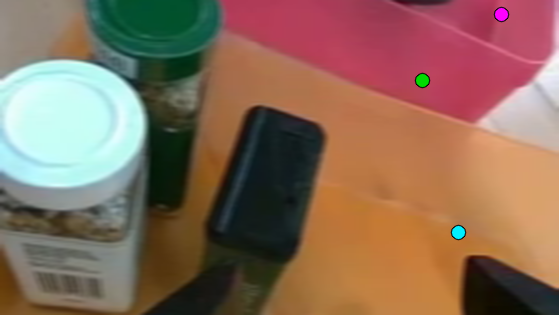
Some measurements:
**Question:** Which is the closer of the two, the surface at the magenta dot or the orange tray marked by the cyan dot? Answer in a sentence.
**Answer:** The orange tray marked by the cyan dot is closer.

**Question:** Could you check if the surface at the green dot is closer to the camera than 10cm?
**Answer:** Nope

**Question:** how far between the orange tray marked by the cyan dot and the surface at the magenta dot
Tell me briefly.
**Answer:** 18.4cm

